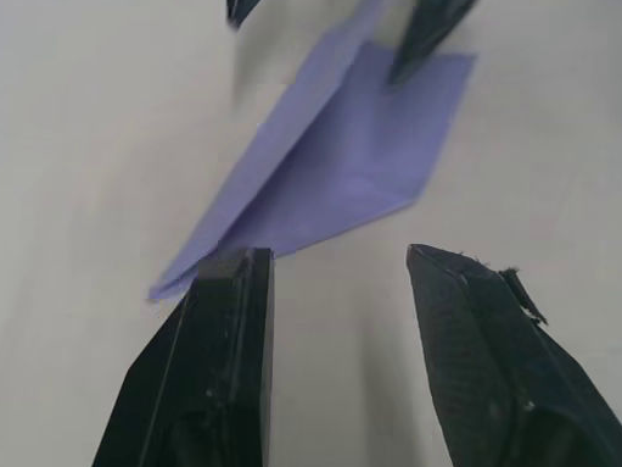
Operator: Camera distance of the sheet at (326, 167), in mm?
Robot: 172
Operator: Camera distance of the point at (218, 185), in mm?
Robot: 190
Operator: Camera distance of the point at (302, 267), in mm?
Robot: 164
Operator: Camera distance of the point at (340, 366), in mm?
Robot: 143
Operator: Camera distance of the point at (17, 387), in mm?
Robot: 162
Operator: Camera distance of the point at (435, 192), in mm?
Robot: 171
